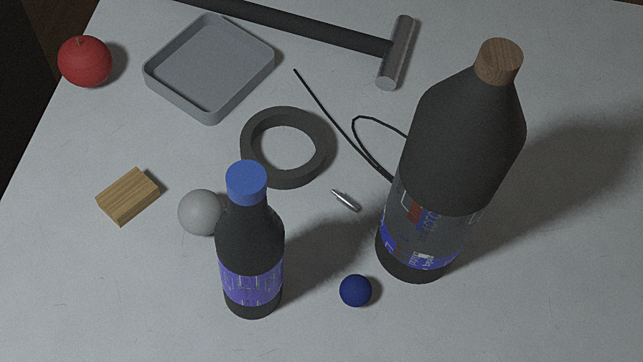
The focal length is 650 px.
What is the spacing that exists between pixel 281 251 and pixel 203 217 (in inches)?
5.41

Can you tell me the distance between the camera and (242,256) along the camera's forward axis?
0.531 m

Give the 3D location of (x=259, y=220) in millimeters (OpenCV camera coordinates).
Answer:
(-48, 30, 505)

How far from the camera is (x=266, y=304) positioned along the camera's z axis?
24.73 inches

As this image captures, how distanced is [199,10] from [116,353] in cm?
46.0

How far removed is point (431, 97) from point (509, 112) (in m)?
0.061

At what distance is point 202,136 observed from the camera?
0.764m

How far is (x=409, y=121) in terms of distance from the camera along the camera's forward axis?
79.6cm

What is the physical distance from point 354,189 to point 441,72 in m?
0.214

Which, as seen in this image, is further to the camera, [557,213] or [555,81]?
[555,81]

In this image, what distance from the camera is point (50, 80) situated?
133.6cm

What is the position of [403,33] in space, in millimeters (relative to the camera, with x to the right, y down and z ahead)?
(105, -189, 833)

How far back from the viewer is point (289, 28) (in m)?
0.838

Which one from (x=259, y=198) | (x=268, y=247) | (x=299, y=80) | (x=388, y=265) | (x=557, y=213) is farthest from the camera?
(x=299, y=80)

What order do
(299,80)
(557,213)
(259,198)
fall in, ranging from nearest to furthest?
1. (259,198)
2. (557,213)
3. (299,80)

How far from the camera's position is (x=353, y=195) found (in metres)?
0.738

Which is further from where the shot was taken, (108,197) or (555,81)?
(555,81)

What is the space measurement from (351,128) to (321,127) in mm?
46

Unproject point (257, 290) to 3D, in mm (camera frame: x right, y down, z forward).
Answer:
(-57, 99, 588)

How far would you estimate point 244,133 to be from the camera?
741 mm

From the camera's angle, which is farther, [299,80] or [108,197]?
[299,80]

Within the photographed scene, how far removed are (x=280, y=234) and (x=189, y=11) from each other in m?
0.441

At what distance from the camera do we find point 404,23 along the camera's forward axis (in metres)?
0.842
